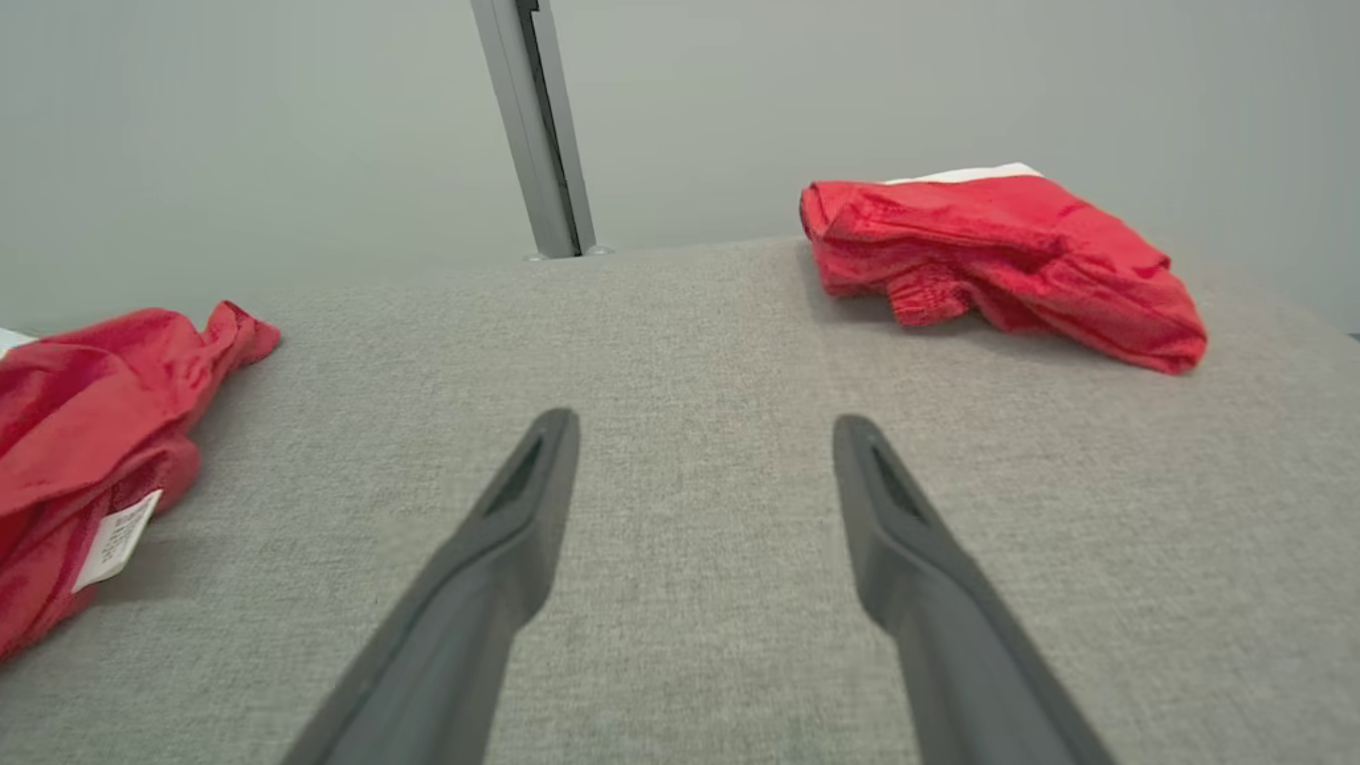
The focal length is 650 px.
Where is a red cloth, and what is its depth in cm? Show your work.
Location: (996, 245)
Opposite edges: (801, 220), (1185, 289)
Span in the image = sqrt((1185 - 801)**2 + (289 - 220)**2) = 390 px
Actual span ~ 15.6 cm
Distance from the camera = focal length * actual span / span in the image = 650 * 15.6 / 390 = 26.0 cm
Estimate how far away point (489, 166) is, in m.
0.623
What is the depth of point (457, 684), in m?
0.063
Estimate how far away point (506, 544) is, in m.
0.077
